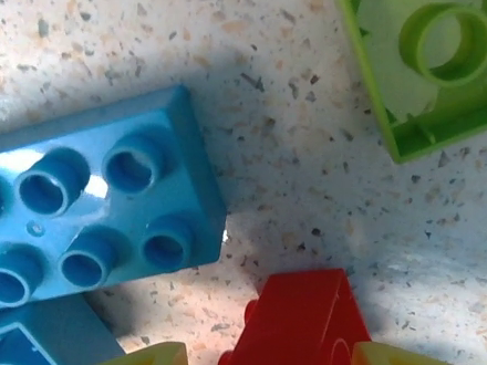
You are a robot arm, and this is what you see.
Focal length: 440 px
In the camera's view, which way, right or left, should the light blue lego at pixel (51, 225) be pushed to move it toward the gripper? right
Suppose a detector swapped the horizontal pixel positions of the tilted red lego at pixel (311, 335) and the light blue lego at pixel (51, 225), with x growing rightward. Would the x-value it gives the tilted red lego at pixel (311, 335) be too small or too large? too small
